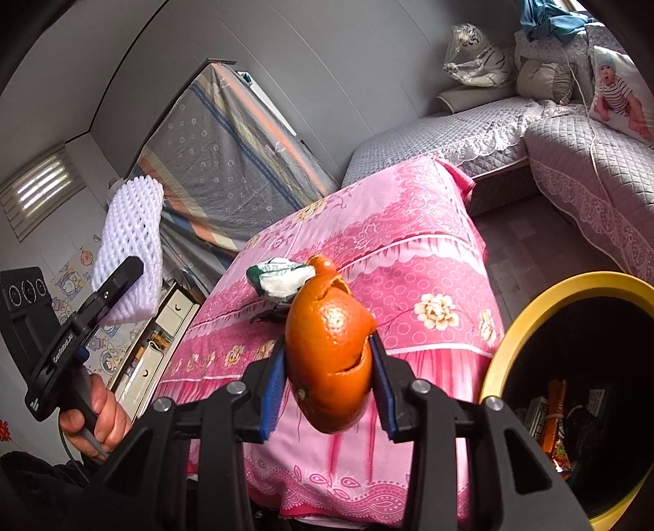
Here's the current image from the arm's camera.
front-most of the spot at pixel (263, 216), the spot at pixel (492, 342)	the spot at pixel (492, 342)
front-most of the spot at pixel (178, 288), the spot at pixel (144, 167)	the spot at pixel (144, 167)
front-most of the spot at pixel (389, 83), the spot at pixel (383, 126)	the spot at pixel (389, 83)
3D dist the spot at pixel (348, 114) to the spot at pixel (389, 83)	41 cm
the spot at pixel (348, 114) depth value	164 cm
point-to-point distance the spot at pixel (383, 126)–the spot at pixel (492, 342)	191 cm
